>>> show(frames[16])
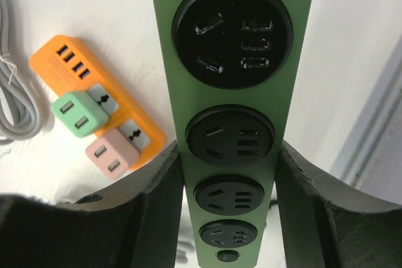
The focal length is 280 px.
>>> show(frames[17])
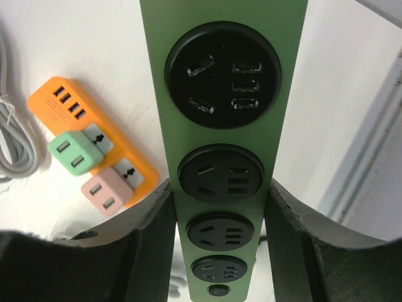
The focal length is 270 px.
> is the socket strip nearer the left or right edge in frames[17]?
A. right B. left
B. left
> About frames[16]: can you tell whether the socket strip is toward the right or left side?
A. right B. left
B. left
